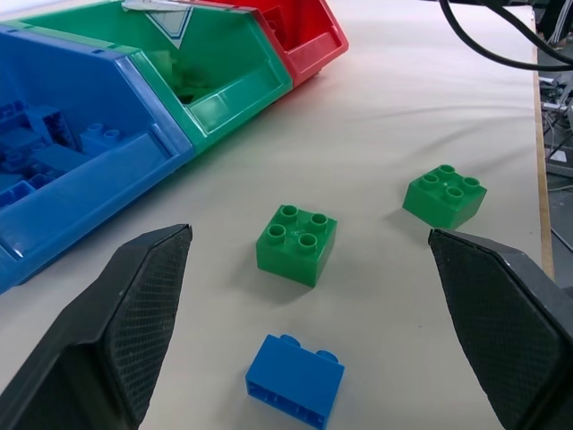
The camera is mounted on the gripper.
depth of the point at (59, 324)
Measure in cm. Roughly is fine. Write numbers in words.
Six centimetres.
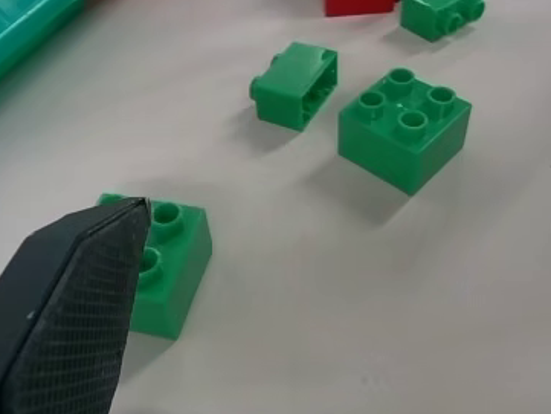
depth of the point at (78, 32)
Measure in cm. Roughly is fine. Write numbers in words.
Twenty-seven centimetres.
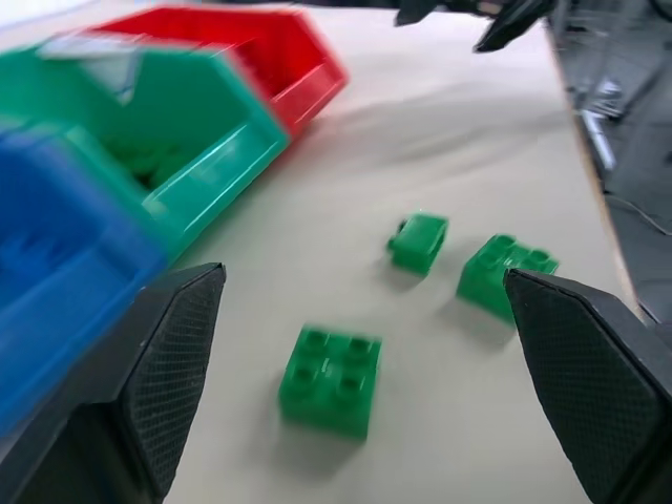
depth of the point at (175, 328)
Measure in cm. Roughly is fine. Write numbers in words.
Seven centimetres.
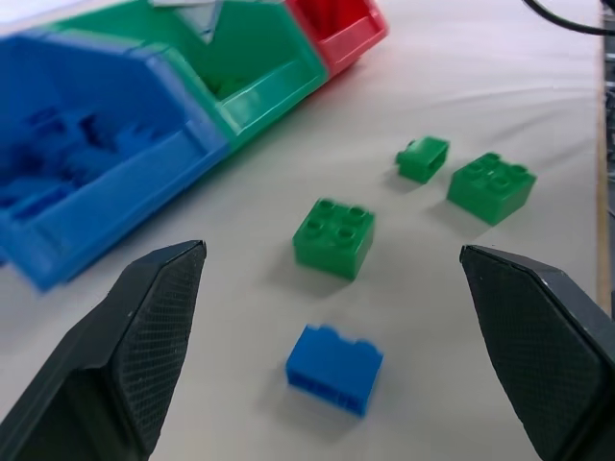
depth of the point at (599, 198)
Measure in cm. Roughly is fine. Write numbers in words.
Twenty-one centimetres.
